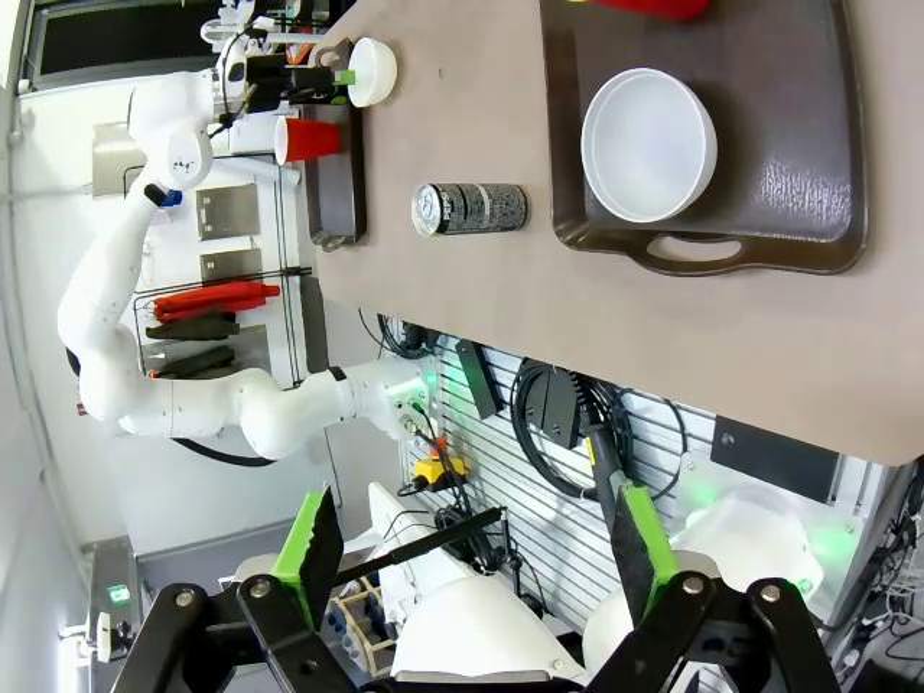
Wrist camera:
Query: To pick up the dark can, how wide is it across?
Result: 49 mm
